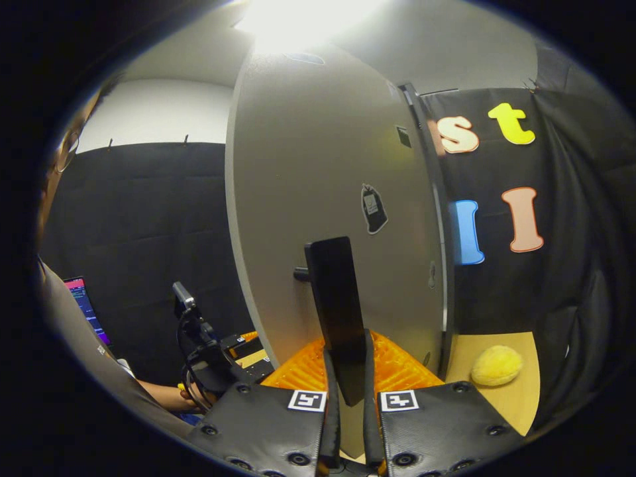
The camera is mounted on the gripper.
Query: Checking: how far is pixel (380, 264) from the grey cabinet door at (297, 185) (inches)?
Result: 4.6 in.
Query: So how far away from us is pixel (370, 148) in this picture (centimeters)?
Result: 20.7 cm.
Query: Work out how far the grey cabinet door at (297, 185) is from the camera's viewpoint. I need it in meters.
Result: 0.139 m.
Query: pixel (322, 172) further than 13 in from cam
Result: No.
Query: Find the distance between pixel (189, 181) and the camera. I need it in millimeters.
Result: 916 mm.
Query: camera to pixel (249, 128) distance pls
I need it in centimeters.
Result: 11.5 cm.
